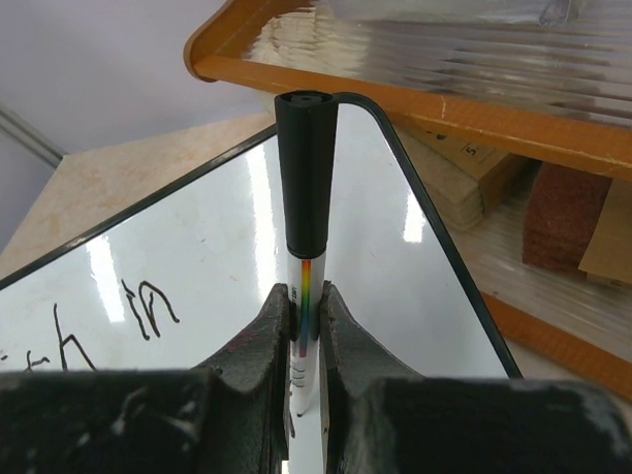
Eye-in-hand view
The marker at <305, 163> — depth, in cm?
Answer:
about 8.4 centimetres
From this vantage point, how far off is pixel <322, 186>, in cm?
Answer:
about 9.0 centimetres
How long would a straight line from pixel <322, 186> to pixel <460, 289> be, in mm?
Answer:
about 122 millimetres
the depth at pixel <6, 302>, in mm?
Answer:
about 246 millimetres
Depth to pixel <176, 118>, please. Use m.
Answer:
about 0.618 metres
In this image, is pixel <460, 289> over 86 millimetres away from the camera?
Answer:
yes
